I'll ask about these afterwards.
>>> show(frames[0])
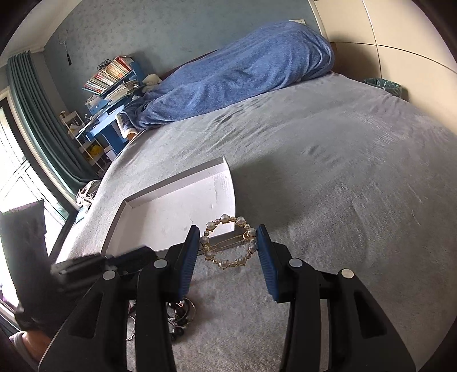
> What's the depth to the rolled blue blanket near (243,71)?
From the lens, the rolled blue blanket near (243,71) is about 81.7cm away.
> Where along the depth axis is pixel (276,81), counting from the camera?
Pixel (276,81) lies at roughly 74.3cm from the camera.
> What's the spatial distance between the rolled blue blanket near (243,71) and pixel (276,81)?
Going straight from the rolled blue blanket near (243,71) to pixel (276,81) covers 20.7cm.
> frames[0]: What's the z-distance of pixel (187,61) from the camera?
Pixel (187,61) sits 136.0cm from the camera.
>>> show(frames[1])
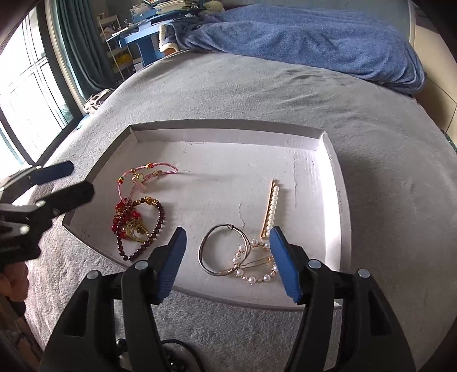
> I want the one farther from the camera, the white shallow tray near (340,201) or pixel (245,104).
Between pixel (245,104) and the white shallow tray near (340,201), the one that lies farther from the camera is pixel (245,104).
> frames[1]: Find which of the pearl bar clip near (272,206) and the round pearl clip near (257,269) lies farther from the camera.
Comparing how far the pearl bar clip near (272,206) and the round pearl clip near (257,269) are from the camera, the farther is the pearl bar clip.
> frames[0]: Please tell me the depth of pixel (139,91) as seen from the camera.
The camera depth at pixel (139,91) is 132.2cm.
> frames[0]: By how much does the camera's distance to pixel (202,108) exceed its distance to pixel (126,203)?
The difference in camera distance, pixel (202,108) minus pixel (126,203), is 49.7cm.
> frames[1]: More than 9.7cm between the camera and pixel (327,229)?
Yep.
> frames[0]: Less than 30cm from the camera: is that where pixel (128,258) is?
Yep.
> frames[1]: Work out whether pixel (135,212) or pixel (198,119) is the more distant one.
Of pixel (135,212) and pixel (198,119), the more distant from the viewpoint is pixel (198,119).
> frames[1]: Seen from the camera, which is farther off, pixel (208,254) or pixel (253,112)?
Of pixel (208,254) and pixel (253,112), the one with the larger depth is pixel (253,112).
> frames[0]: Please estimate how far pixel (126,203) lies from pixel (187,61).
The segment joining pixel (126,203) and pixel (187,61) has a length of 158.9cm.
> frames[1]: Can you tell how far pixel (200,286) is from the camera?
The estimated depth of pixel (200,286) from the camera is 13.2cm.
